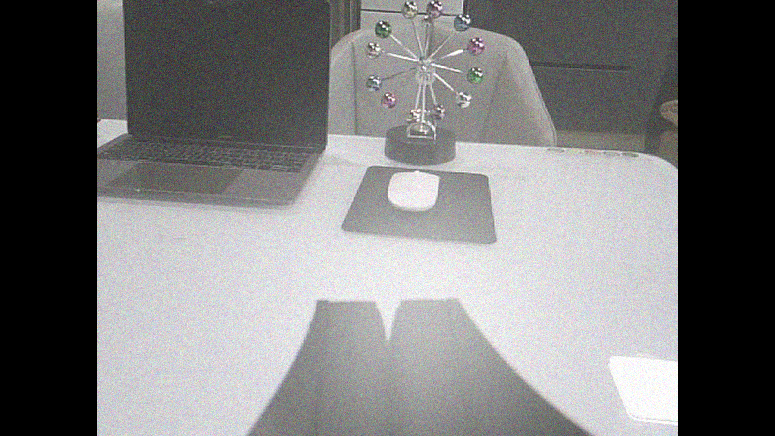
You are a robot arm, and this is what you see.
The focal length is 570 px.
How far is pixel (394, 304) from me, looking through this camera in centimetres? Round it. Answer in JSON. {"answer_cm": 48}
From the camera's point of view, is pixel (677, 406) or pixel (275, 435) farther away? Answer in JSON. {"answer": "pixel (677, 406)"}
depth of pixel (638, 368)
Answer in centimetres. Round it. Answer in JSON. {"answer_cm": 42}
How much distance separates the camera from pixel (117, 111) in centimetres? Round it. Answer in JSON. {"answer_cm": 120}
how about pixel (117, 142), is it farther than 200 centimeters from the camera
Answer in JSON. {"answer": false}
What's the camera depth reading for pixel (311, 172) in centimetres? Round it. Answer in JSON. {"answer_cm": 72}
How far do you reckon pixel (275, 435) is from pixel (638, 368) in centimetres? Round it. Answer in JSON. {"answer_cm": 40}
